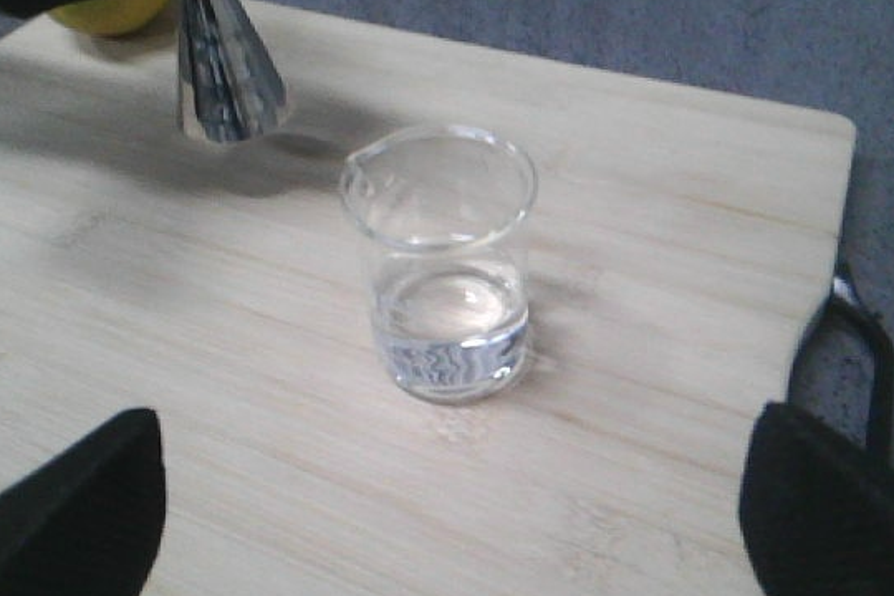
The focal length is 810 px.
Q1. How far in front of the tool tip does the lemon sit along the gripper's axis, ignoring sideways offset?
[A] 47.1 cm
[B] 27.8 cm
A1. B

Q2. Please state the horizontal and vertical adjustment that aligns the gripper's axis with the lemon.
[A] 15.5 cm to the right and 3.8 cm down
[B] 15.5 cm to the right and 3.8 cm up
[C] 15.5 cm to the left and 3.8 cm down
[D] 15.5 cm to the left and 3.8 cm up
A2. D

